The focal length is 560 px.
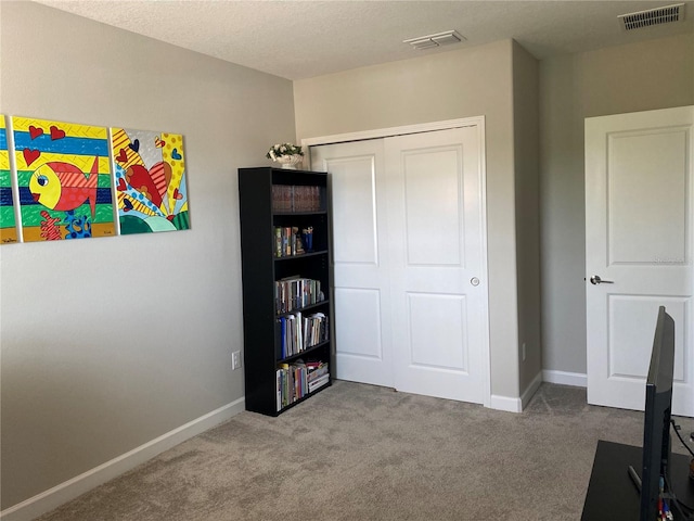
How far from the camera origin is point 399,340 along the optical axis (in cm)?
429

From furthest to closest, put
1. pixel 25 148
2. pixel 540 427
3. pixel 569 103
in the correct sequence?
pixel 569 103, pixel 540 427, pixel 25 148

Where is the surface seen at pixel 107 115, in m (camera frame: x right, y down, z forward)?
(-1.32, -0.80, 3.06)

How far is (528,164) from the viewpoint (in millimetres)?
4023

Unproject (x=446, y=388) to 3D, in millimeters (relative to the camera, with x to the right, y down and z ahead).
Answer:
(732, 939, 4105)

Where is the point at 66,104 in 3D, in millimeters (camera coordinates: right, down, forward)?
(-1441, -800, 2863)

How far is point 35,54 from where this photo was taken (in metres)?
2.72

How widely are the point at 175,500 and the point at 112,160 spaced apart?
1.83 m

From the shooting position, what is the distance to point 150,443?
3324mm

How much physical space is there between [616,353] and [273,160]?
2720 mm

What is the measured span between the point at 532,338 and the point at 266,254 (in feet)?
6.85

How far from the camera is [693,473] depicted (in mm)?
1572

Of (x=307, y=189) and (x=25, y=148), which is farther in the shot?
(x=307, y=189)

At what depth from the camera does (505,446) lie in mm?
3256

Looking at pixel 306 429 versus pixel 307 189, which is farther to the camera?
pixel 307 189

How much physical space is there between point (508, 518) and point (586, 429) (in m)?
1.19

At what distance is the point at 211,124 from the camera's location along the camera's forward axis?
3723 millimetres

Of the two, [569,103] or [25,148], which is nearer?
[25,148]

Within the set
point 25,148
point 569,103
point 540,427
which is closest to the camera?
point 25,148

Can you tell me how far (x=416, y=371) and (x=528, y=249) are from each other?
1.23 meters

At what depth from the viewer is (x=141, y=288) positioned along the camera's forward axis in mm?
3252

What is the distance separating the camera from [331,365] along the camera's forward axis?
4641mm

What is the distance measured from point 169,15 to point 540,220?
297cm
